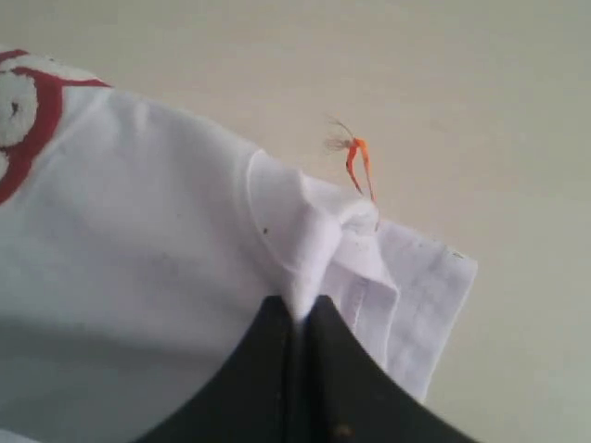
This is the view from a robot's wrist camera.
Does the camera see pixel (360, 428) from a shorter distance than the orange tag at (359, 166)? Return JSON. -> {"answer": true}
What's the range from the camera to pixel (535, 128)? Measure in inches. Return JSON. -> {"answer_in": 11.5}
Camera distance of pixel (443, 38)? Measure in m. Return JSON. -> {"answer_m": 0.307}
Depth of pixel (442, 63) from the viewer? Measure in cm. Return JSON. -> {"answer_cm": 30.2}
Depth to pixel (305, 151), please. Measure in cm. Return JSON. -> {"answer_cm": 28.4}
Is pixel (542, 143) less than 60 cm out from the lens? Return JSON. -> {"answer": true}
